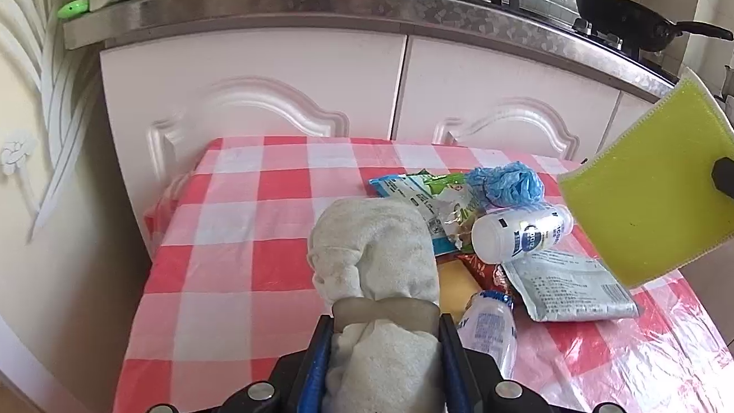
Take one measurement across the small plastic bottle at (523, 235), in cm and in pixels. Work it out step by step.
Physical size ~ 3.6 cm
Edge pixels: (514, 208), (529, 251)
Apparent size = sqrt((529 - 514)**2 + (251 - 208)**2) = 46 px
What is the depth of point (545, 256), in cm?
28.7
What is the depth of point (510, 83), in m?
0.443
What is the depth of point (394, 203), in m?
0.132
